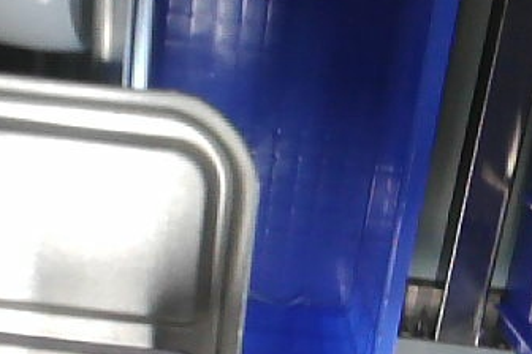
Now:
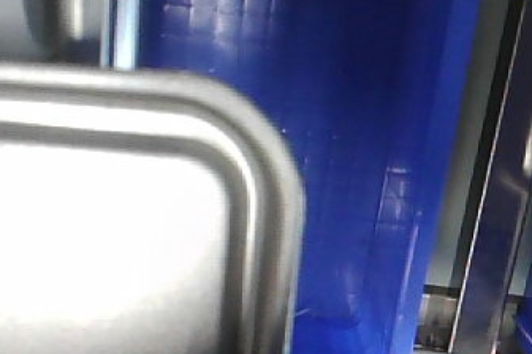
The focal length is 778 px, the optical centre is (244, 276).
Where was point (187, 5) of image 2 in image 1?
[188, 14]
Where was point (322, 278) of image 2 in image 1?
[315, 271]
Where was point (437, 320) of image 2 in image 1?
[425, 310]
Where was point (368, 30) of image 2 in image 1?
[358, 38]
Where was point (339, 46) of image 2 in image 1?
[331, 53]
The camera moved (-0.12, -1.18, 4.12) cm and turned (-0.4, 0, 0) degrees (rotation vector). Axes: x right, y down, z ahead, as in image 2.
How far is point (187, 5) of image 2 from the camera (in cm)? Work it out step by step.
Same point in image 1: (188, 14)
Lens distortion: small
Corrected for the turn = (188, 14) rotated by (0.4, 0, 0) degrees = (188, 8)
Parallax in y = 8 - 5 = 3 px, too small to triangulate
Depth by eye ~ 61.0 cm
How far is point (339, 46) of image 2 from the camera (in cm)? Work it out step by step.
Same point in image 1: (331, 53)
Lens distortion: small
Corrected for the turn = (331, 53) rotated by (0.4, 0, 0) degrees = (331, 47)
Parallax in x = 331 - 339 = -8 px, too small to triangulate
Depth by eye ~ 61.0 cm
